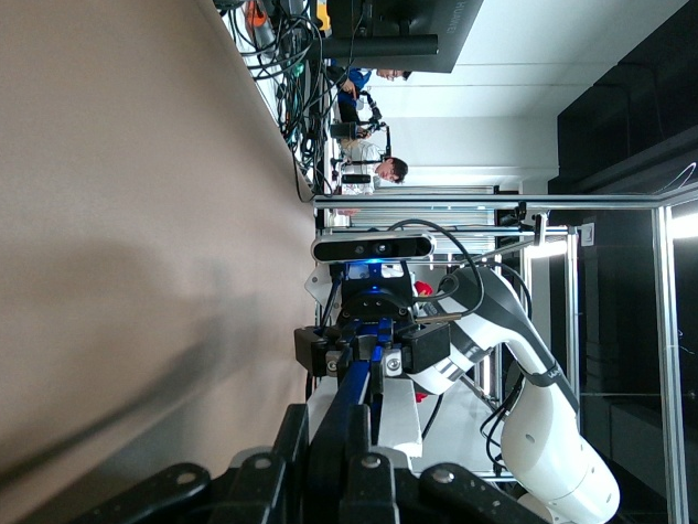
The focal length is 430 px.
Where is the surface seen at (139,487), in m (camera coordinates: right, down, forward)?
(-0.053, 0.057, 0.106)

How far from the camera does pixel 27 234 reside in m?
0.221

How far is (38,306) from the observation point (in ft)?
0.747

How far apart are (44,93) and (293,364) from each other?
33.62 inches

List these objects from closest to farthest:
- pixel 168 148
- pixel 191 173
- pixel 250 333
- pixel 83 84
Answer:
pixel 83 84, pixel 168 148, pixel 191 173, pixel 250 333

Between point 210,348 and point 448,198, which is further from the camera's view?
point 448,198

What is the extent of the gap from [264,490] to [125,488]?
0.891 feet

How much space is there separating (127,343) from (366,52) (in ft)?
2.656

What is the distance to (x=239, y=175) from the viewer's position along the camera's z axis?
598 mm

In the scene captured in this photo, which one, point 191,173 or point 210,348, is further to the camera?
point 210,348

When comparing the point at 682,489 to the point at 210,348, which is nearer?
the point at 210,348

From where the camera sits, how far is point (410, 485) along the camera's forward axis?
0.113 metres

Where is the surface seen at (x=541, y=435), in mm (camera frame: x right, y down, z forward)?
(268, 241, 584)

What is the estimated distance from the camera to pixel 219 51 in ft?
1.682

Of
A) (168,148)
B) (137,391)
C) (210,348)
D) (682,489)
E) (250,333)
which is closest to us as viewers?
(137,391)

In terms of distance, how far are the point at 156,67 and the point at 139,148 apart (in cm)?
7.7

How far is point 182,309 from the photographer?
0.410m

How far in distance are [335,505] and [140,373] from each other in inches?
10.14

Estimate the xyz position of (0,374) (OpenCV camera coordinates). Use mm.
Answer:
(-167, 54, 204)

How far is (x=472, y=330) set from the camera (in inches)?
21.06

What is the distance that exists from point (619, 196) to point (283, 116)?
1.132 m

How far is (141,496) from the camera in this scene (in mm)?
101

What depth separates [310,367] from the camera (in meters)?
0.341
